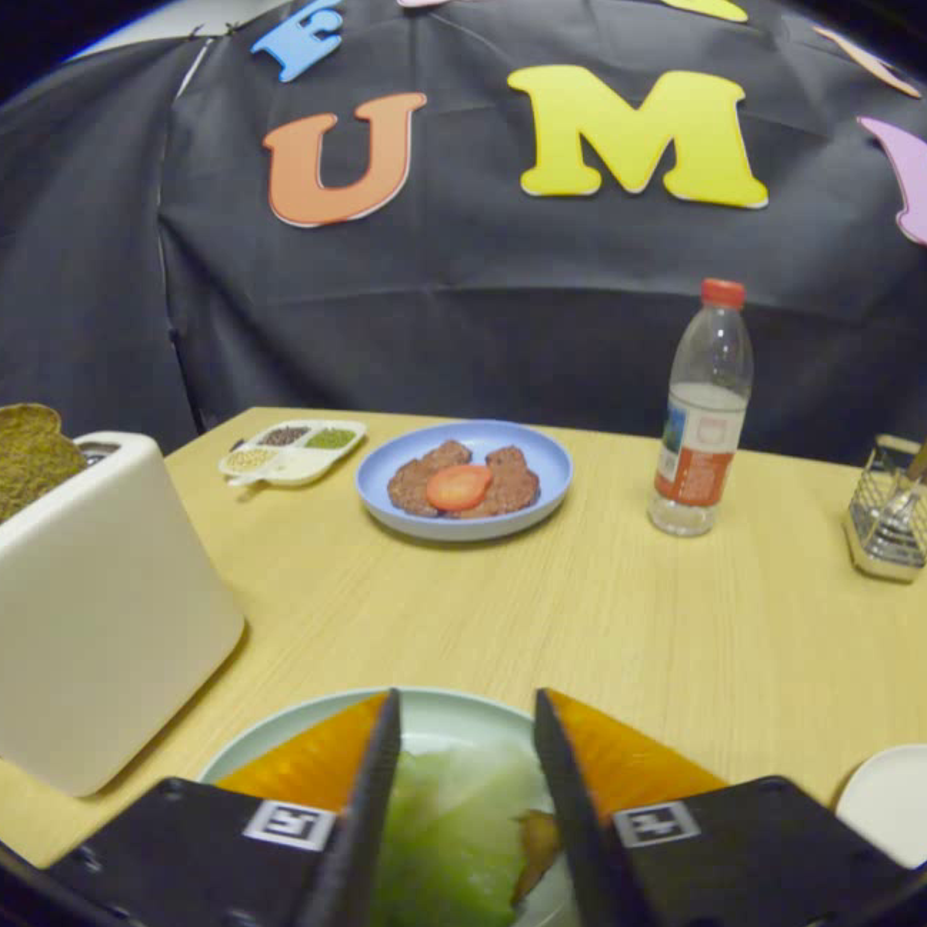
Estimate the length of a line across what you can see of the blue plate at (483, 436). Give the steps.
Physical size ≈ 21.0 cm
Edge pixels: (356, 480), (570, 480)
Size in pixels = 570 − 356 = 214 px
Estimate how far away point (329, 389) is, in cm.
77.4
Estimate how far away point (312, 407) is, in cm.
80.3
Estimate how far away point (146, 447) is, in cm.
19.1
